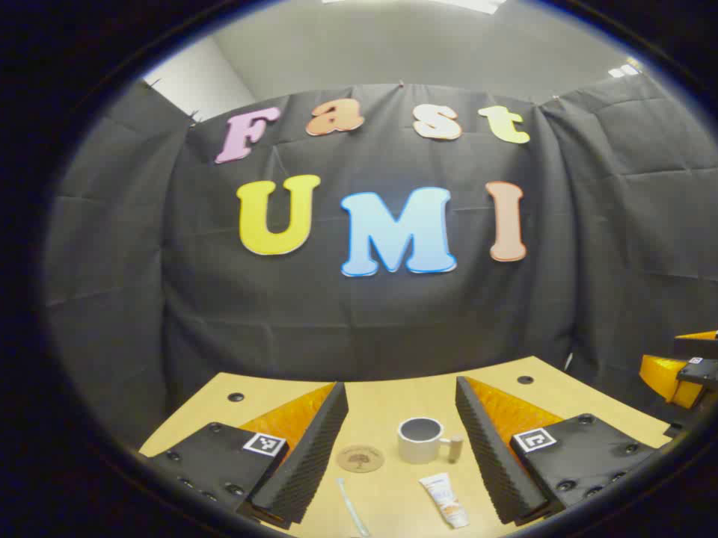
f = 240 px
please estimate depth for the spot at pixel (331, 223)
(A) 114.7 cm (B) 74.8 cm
B

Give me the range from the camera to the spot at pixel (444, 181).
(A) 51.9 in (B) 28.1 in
B

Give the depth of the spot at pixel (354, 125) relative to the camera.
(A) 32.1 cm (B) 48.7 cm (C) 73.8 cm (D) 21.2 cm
C

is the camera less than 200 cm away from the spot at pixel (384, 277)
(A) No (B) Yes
B

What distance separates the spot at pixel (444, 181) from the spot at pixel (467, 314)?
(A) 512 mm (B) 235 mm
A

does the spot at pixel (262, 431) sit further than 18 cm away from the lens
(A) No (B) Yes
A

